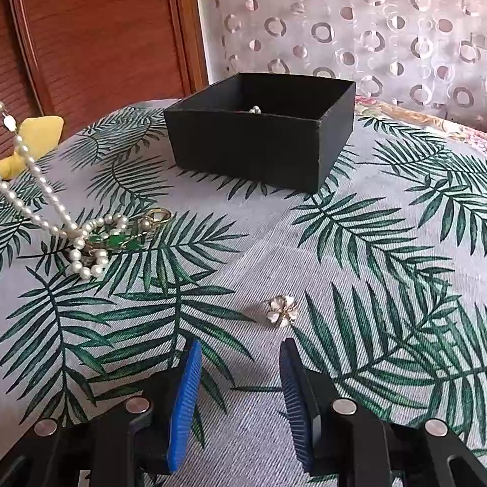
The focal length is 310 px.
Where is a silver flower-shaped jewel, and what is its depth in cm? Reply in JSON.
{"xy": [282, 314], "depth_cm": 14.3}
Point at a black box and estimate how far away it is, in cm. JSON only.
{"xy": [287, 147], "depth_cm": 19.3}
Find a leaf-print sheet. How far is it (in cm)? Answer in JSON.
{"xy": [452, 287], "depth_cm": 14.6}
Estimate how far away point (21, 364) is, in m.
0.14
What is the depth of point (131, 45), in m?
0.88
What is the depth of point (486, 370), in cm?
11.0
